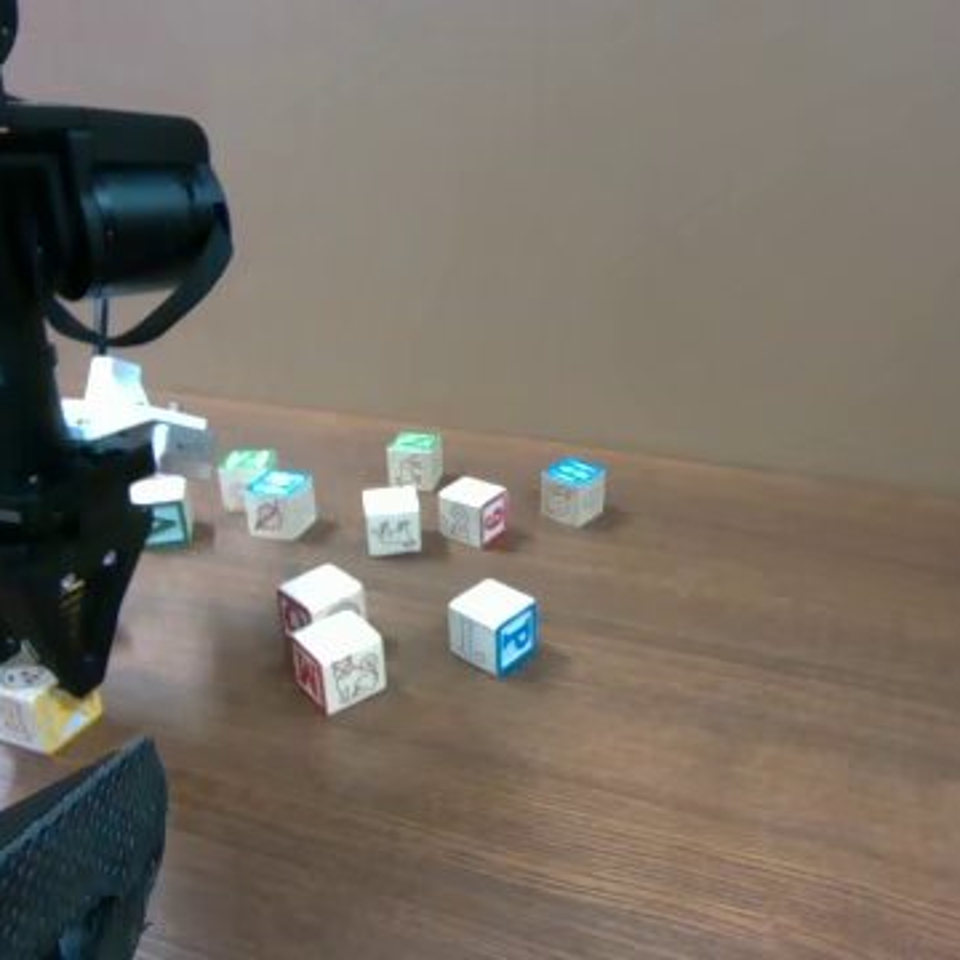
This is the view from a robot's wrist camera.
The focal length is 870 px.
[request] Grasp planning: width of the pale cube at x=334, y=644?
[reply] 42 millimeters
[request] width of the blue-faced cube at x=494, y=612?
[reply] 45 millimeters
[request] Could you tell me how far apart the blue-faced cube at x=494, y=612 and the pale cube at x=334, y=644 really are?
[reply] 72 millimeters
